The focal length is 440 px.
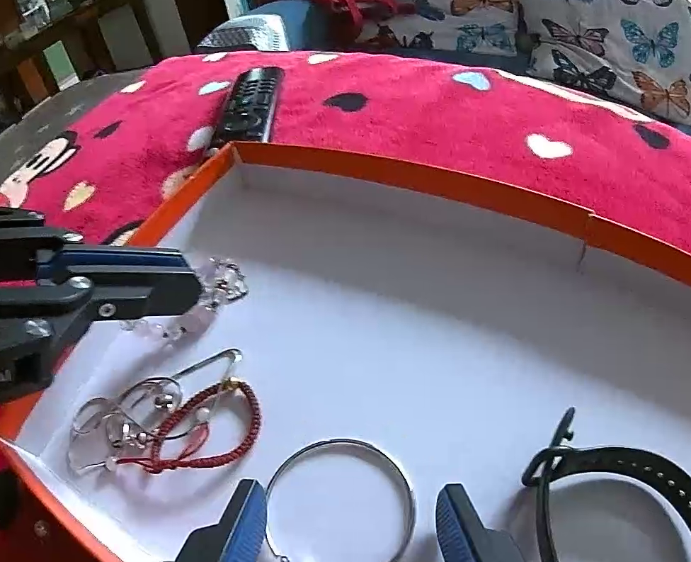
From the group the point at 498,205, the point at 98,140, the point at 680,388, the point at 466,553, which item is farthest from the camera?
the point at 98,140

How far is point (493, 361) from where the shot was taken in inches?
5.95

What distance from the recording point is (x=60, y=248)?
138 mm

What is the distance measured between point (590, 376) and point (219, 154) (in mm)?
205

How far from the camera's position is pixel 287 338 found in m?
0.170

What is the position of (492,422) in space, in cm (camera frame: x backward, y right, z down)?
(-13.6, 5.0, 4.6)

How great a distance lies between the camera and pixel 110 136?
0.361 metres

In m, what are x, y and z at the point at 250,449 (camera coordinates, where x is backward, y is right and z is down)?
(-0.140, -0.034, 0.057)

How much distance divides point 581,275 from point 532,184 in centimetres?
7.5

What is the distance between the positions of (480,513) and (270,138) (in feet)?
0.807

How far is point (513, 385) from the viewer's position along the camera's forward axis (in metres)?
0.143

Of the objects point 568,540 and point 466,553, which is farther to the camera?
point 568,540

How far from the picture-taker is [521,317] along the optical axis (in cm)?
16.2

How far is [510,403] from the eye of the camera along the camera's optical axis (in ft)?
0.457

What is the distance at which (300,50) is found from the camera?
1.292 metres

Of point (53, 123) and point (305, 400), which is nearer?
point (305, 400)

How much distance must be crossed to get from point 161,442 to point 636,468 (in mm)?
170
